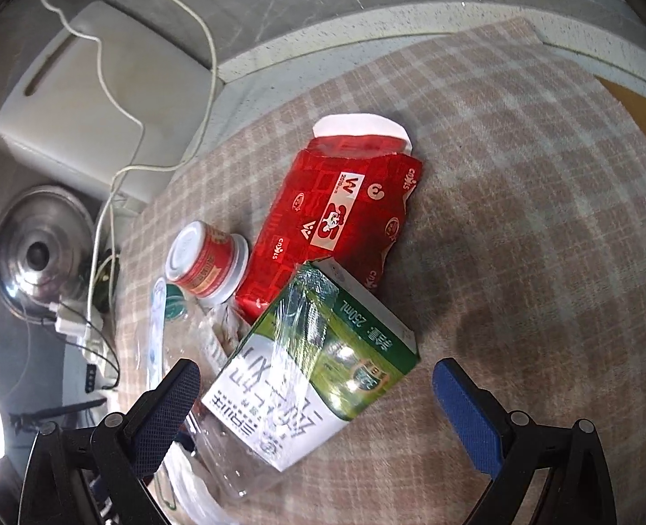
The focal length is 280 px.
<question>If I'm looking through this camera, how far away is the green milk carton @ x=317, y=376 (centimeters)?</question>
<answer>Close to 11.3 cm.</answer>
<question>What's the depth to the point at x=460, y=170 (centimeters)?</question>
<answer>Maybe 15.5 cm.</answer>
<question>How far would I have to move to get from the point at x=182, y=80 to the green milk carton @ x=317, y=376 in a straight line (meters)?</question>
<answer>~0.509 m</answer>
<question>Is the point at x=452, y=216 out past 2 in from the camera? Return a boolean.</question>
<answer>True</answer>
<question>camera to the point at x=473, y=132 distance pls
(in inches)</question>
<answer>About 6.2 in.</answer>
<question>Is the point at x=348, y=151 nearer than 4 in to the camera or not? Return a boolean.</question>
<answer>False</answer>
